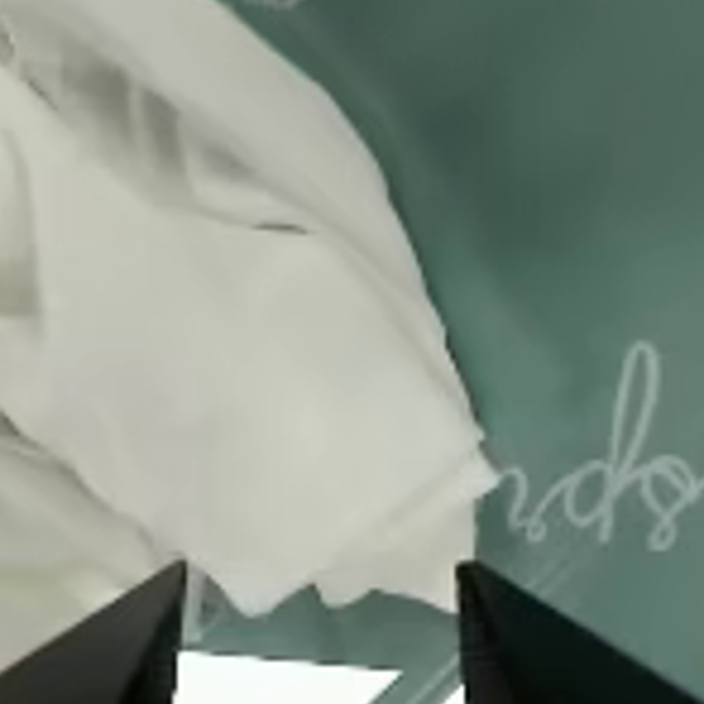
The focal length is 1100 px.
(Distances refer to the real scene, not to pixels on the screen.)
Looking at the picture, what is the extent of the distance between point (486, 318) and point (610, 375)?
0.099ft

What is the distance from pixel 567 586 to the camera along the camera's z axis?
254mm

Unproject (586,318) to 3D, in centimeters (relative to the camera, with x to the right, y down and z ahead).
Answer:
(4.9, -0.7, 23.2)

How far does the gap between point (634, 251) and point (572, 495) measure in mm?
58

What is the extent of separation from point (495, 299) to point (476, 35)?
5.5 centimetres

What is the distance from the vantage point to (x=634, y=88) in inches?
8.38

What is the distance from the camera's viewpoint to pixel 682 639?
24.2 centimetres

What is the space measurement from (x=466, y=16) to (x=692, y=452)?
0.101 meters

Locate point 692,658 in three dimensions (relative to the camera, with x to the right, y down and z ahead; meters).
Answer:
(0.074, 0.067, 0.242)

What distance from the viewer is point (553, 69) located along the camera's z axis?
220mm

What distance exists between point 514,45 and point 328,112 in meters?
0.046

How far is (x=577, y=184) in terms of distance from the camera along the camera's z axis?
22.4 cm

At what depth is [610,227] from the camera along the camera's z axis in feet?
0.733

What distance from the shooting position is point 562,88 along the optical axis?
22.0 centimetres

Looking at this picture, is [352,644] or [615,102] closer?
[615,102]

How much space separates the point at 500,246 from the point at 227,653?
160 millimetres

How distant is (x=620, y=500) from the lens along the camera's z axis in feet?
0.787

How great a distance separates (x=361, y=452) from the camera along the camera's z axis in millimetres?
261

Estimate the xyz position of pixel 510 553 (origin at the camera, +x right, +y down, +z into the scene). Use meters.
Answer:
(0.037, 0.048, 0.260)
